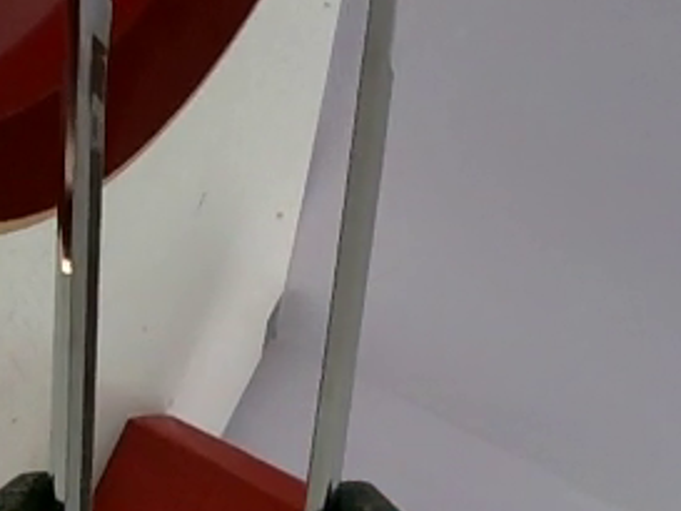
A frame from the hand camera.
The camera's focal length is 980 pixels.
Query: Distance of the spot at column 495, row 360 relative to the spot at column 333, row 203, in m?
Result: About 0.236 m, straight-line.
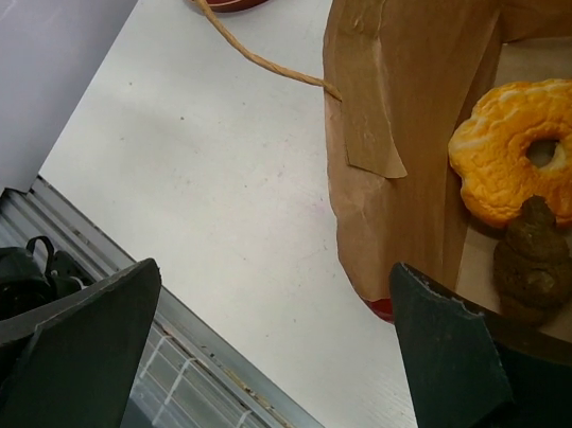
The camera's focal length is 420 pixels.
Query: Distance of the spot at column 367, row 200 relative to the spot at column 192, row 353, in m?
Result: About 0.388 m, straight-line.
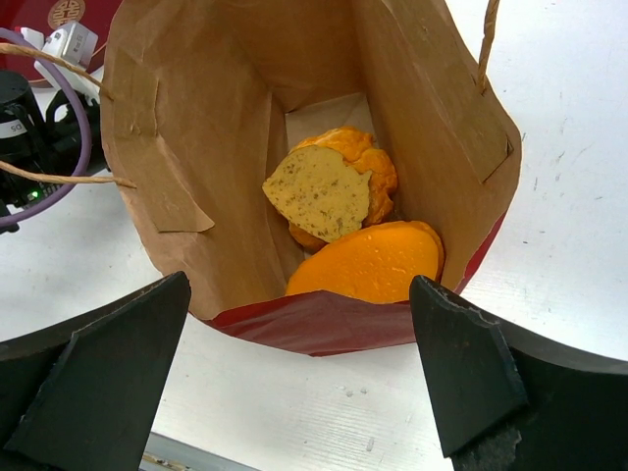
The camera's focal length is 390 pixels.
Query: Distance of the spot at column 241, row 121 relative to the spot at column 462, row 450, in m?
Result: About 0.360 m, straight-line.
